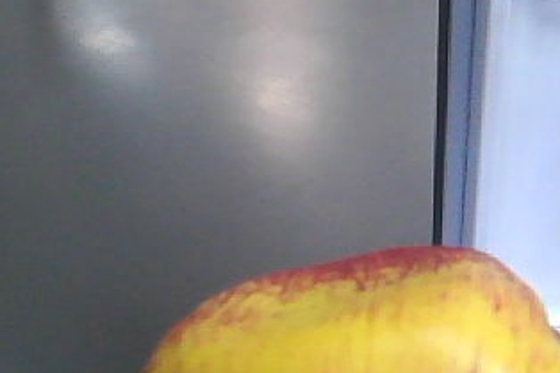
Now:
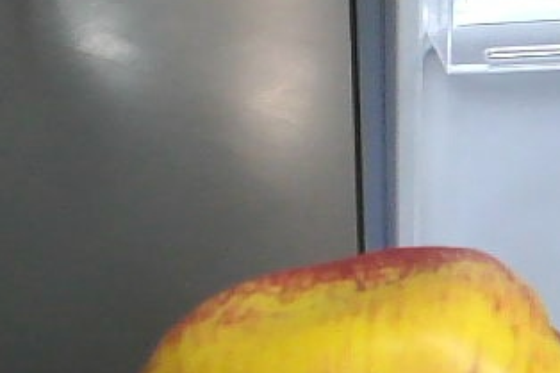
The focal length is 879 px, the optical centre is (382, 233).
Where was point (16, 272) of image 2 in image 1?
[53, 245]
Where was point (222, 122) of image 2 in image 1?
[243, 105]
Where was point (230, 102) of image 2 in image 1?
[251, 87]
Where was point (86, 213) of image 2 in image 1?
[117, 190]
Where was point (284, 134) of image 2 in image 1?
[304, 117]
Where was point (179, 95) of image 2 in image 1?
[200, 80]
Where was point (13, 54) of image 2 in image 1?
[36, 42]
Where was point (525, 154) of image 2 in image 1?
out of view
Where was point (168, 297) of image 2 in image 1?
[201, 267]
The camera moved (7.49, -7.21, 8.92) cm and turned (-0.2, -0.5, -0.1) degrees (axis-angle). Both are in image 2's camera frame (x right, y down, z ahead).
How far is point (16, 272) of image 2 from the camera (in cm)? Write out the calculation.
Match in image 1: (53, 245)
Lens distortion: small
Corrected for the turn = (53, 245) rotated by (0.2, 0.5, 0.1) degrees = (62, 241)
Shift in x = 62 - 16 = 46 px
Pixels from centre = 62 - 382 = -320 px
Depth = (focal length * move right - pixels from centre * move ahead) / shift = (879 * 7.49 - (-320) * 8.92) / 46 = (6583.71 - (-2854.4)) / 46 = 9438.11 / 46 = 205.2 cm
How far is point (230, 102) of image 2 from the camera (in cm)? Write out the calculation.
Match in image 1: (251, 87)
Lens distortion: small
Corrected for the turn = (251, 87) rotated by (0.2, 0.5, 0.1) degrees = (259, 84)
Shift in x = 259 - 230 = 29 px
Pixels from centre = 259 - 382 = -123 px
Depth = (focal length * move right - pixels from centre * move ahead) / shift = (879 * 7.49 - (-123) * 8.92) / 29 = (6583.71 - (-1097.16)) / 29 = 7680.87 / 29 = 264.9 cm
